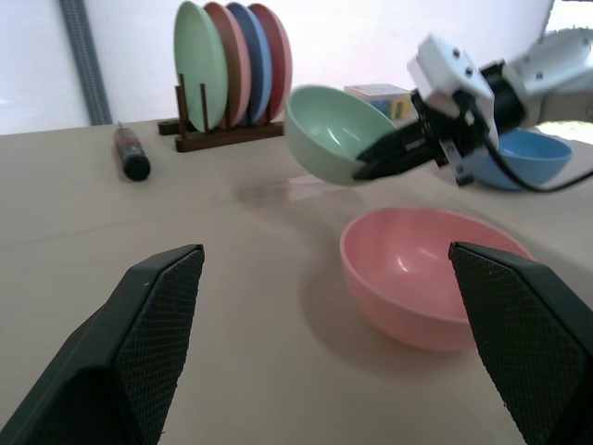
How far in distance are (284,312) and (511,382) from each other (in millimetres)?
209

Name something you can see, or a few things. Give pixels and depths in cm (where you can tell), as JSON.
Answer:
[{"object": "beige counter", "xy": [112, 279]}, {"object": "raised pale mint-green plastic bowl", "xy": [329, 133], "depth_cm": 41.8}]

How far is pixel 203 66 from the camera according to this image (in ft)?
1.77

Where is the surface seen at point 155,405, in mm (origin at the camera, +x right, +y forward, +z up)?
(-27, 69, -35)

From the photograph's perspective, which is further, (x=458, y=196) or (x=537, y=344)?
(x=458, y=196)

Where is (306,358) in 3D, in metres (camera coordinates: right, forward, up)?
(0.007, 0.237, -0.087)

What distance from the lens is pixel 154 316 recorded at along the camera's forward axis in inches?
2.72

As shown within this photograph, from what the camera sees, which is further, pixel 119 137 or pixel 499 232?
pixel 119 137

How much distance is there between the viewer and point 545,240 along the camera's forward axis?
0.36 metres

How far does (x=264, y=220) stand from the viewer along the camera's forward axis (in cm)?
40.0

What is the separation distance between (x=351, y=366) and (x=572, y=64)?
263mm

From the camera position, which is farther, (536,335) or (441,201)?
(441,201)

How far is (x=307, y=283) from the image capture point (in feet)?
1.00

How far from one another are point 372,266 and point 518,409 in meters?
0.23

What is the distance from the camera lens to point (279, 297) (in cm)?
28.9

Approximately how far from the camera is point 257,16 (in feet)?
1.92

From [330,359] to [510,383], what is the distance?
0.17m

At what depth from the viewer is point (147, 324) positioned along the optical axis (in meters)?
0.07
